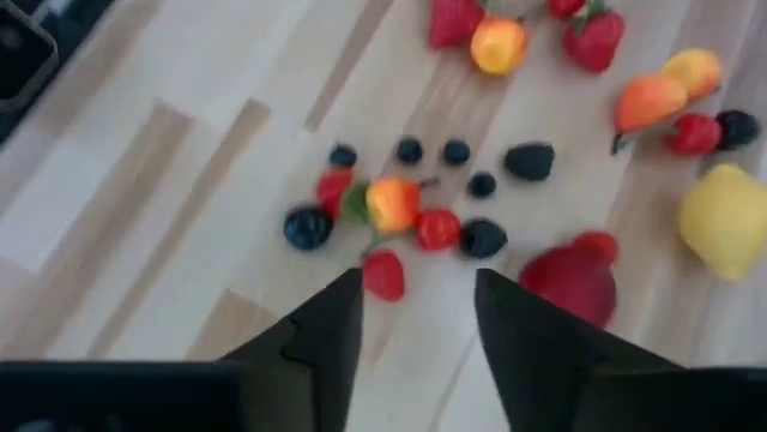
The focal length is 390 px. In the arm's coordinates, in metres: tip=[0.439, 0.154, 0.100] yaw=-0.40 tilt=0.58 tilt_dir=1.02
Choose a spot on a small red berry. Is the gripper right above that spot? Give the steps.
Small red berry: at (384, 275)
Going straight down, the gripper lands at: (387, 293)
Gap right in the image: about -0.003 m
Gap up in the image: about 0.009 m
Image right, in the arm's axes = (cos(yaw), sin(yaw)) = (cos(-0.40), sin(-0.40)) = (0.921, -0.389)
Image up, in the arm's axes = (-sin(yaw), cos(yaw)) = (0.389, 0.921)
Move = gap right * image right + gap up * image up = -0.003 * (0.921, -0.389) + 0.009 * (0.389, 0.921) = (0.001, 0.009) m
Target = tip + move = (0.439, 0.154) + (0.001, 0.009) = (0.440, 0.163) m
Distance to move = sqrt(0.001^2 + 0.009^2) = 0.009 m
Lined up (within 0.02 m)? 0.009 < 0.02, so yes
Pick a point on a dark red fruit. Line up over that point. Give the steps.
Dark red fruit: at (574, 279)
Going straight down, the gripper lands at: (387, 293)
Gap right in the image: about 0.087 m
Gap up in the image: about 0.007 m
Image right, in the arm's axes = (cos(yaw), sin(yaw)) = (cos(-0.40), sin(-0.40)) = (0.921, -0.389)
Image up, in the arm's axes = (-sin(yaw), cos(yaw)) = (0.389, 0.921)
Move = gap right * image right + gap up * image up = 0.087 * (0.921, -0.389) + 0.007 * (0.389, 0.921) = (0.083, -0.027) m
Target = tip + move = (0.439, 0.154) + (0.083, -0.027) = (0.522, 0.127) m
Distance to move = sqrt(0.083^2 + (-0.027)^2) = 0.087 m
Lined up before the move (within 0.02 m)? 0.087 >= 0.02, so no
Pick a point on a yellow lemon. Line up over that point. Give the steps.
Yellow lemon: at (728, 219)
Going straight down, the gripper lands at: (387, 293)
Gap right in the image: about 0.180 m
Gap up in the image: about 0.039 m
Image right, in the arm's axes = (cos(yaw), sin(yaw)) = (cos(-0.40), sin(-0.40)) = (0.921, -0.389)
Image up, in the arm's axes = (-sin(yaw), cos(yaw)) = (0.389, 0.921)
Move = gap right * image right + gap up * image up = 0.180 * (0.921, -0.389) + 0.039 * (0.389, 0.921) = (0.181, -0.034) m
Target = tip + move = (0.439, 0.154) + (0.181, -0.034) = (0.620, 0.120) m
Distance to move = sqrt(0.181^2 + (-0.034)^2) = 0.184 m
Lined up before the move (within 0.02 m)? 0.184 >= 0.02, so no
